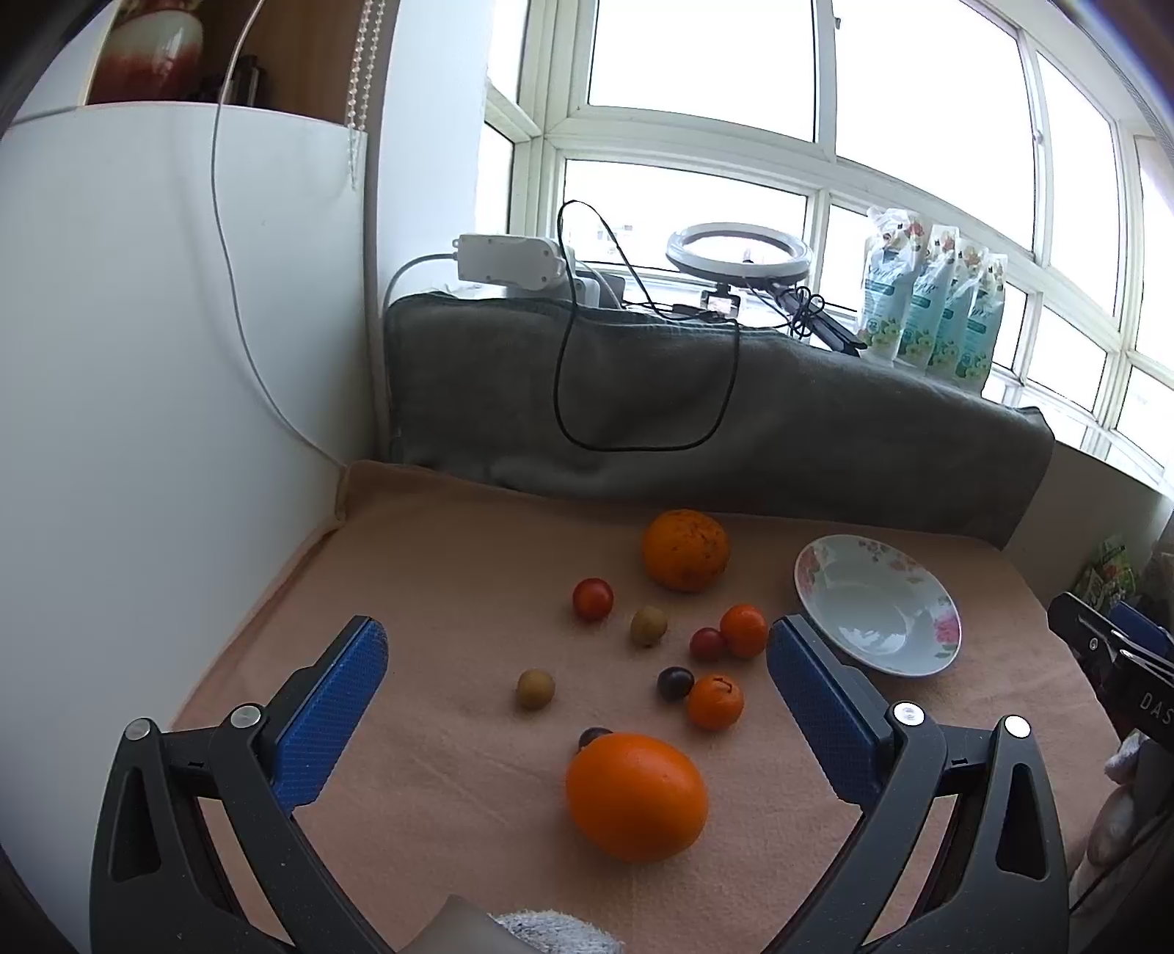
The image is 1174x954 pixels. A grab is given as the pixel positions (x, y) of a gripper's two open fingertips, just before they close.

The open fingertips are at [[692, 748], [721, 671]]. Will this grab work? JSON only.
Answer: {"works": true}

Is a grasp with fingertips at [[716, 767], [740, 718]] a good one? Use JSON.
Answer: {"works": false, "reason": "finger_hits_object"}

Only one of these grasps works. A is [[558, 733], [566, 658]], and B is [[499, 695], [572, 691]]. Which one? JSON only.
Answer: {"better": "B", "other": "slips"}

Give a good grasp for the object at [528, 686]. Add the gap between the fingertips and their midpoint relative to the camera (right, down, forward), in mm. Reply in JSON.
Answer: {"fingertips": [[502, 691], [569, 691]], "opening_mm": 43, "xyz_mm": [-28, 130, 266]}

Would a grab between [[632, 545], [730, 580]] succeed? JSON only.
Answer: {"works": true}

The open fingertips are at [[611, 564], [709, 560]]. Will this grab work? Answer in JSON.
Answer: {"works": false, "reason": "finger_hits_object"}

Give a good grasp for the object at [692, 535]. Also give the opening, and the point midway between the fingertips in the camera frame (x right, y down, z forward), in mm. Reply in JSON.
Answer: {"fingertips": [[638, 539], [731, 575]], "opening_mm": 87, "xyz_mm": [88, 58, 368]}

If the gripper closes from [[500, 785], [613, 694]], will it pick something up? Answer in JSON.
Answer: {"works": false, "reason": "misses"}

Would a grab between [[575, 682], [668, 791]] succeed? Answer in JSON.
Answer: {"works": false, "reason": "finger_hits_object"}

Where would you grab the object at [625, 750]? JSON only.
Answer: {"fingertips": [[578, 748], [690, 860]]}

